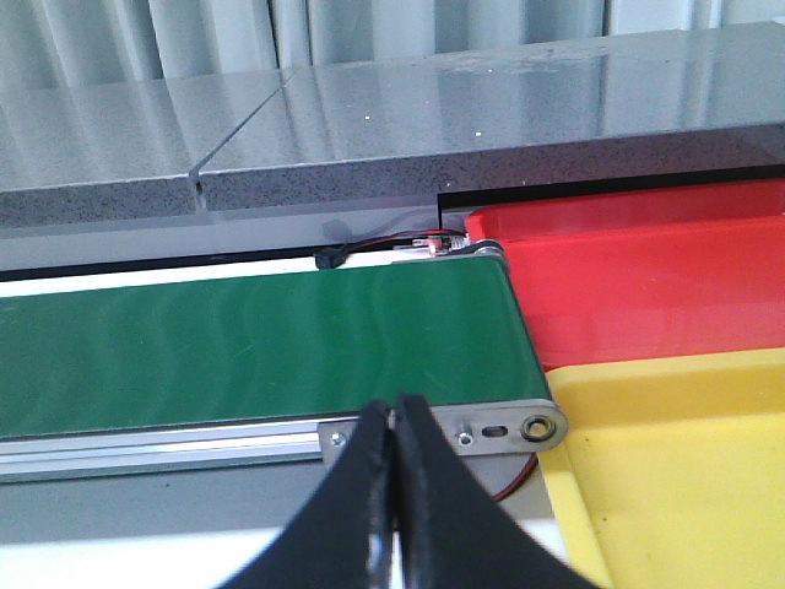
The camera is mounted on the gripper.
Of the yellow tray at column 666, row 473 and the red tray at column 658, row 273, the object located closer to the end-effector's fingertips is the yellow tray.
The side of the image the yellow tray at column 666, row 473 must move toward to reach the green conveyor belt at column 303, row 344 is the left.
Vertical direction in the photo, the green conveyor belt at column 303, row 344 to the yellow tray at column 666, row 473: down.
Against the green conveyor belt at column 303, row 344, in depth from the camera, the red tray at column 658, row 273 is farther.
